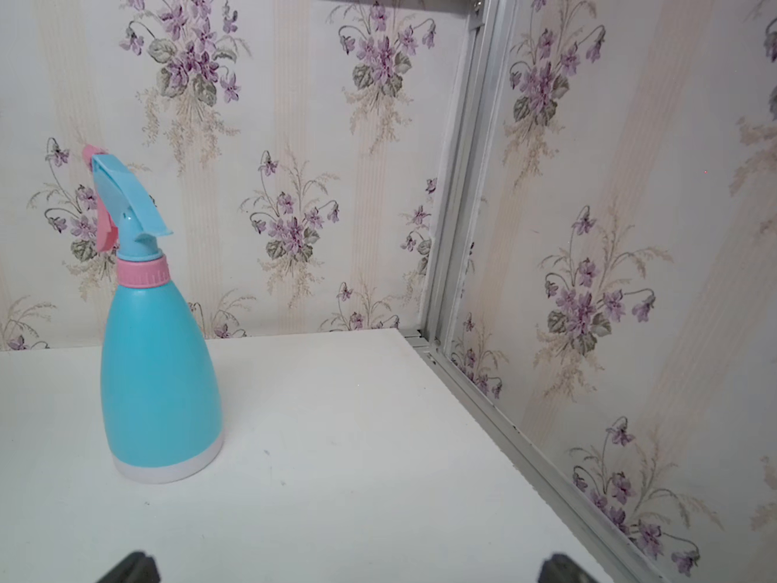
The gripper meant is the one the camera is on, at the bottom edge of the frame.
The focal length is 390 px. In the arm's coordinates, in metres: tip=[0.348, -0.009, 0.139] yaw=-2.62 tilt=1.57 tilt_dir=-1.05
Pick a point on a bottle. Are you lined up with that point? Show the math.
Bottle: at (161, 406)
Spot straight below the gripper: below the picture
Gap right in the picture ≈ -0.119 m
Gap up in the picture ≈ 0.163 m
Picture right, in the arm's axes = (cos(yaw), sin(yaw)) = (cos(-2.62), sin(-2.62)) = (-0.867, -0.498)
Picture up, in the arm's axes = (-sin(yaw), cos(yaw)) = (0.498, -0.867)
Move = gap right × picture right + gap up × picture up = -0.119 × (-0.867, -0.498) + 0.163 × (0.498, -0.867) = (0.184, -0.082) m
Target = tip + move = (0.348, -0.009) + (0.184, -0.082) = (0.532, -0.091) m
Length of the move = √(0.184² + (-0.082)²) = 0.201 m
Lined up (within 0.02 m)? 0.201 ≥ 0.02, so no
